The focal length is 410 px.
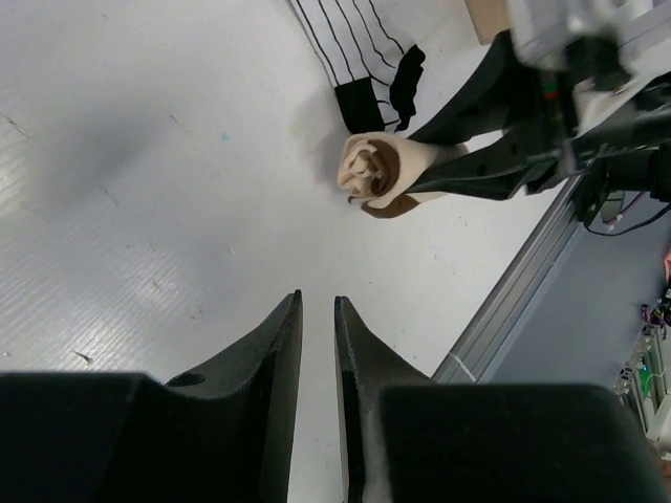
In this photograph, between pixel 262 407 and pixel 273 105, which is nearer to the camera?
pixel 262 407

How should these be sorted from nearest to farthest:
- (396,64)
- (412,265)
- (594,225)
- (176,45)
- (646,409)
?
(176,45) → (396,64) → (412,265) → (594,225) → (646,409)

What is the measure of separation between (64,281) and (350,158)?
0.197 metres

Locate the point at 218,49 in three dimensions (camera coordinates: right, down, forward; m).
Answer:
(-0.079, -0.140, 0.279)

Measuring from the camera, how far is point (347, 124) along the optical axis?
1.135ft

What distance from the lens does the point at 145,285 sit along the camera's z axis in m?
0.279

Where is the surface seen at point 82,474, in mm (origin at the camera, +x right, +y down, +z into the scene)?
(-18, 16, 29)

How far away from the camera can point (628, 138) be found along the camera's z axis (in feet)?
0.718

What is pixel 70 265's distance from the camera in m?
0.251

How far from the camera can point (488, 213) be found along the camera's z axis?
1.611 ft

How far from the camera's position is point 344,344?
0.099 m

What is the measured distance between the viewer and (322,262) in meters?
0.362

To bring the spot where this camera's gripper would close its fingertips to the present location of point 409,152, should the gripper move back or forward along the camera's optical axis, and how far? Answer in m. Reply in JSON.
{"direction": "forward", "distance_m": 0.120}

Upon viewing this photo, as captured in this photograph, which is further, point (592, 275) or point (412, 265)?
point (592, 275)

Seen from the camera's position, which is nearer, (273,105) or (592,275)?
(273,105)

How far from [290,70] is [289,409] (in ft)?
0.895

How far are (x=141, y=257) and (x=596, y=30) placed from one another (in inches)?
10.59

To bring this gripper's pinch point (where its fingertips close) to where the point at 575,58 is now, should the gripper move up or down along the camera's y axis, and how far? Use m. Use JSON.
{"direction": "up", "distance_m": 0.090}

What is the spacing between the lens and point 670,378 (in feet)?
3.260

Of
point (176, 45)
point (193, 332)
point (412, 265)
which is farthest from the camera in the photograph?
point (412, 265)

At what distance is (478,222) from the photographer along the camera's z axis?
0.484 metres

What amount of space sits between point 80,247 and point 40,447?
26.1 centimetres

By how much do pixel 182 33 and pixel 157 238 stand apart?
0.444 feet

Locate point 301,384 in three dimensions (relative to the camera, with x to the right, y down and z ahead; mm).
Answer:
(-30, 118, 372)

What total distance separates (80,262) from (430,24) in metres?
0.360

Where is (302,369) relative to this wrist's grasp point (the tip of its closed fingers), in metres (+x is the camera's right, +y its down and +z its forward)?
(-0.023, 0.086, 0.221)

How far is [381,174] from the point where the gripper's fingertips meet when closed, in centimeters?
15.0
